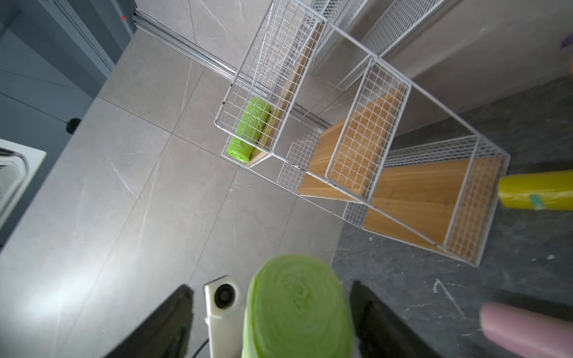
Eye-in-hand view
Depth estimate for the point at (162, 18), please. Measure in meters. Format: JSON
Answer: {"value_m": 0.657}
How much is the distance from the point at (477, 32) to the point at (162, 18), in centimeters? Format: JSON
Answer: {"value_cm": 82.9}
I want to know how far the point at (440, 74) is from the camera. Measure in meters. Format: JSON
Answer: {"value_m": 0.452}
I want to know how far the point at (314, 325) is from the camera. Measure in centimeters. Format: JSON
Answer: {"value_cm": 8.3}
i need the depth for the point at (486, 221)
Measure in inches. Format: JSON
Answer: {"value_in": 13.8}
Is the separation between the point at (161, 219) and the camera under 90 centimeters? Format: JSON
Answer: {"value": true}
